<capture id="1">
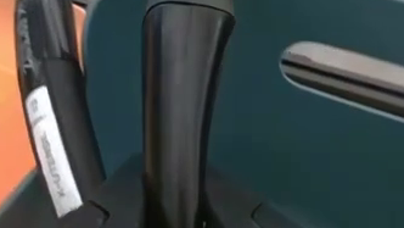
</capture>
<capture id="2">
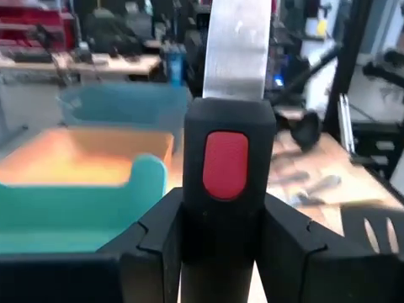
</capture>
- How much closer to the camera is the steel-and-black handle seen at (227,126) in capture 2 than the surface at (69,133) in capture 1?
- 4.0 cm.
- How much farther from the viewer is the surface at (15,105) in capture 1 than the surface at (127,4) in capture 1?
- Approx. 10.4 cm.
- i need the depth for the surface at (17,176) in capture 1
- Approx. 20.6 cm.
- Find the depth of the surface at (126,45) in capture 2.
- Approx. 247.4 cm.
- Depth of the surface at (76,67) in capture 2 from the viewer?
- Approx. 191.9 cm.
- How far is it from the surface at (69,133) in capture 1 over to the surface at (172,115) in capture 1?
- Approx. 4.4 cm.
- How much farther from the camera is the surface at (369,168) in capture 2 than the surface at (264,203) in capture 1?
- 51.8 cm.
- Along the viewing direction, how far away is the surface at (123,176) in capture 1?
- Approx. 8.6 cm.
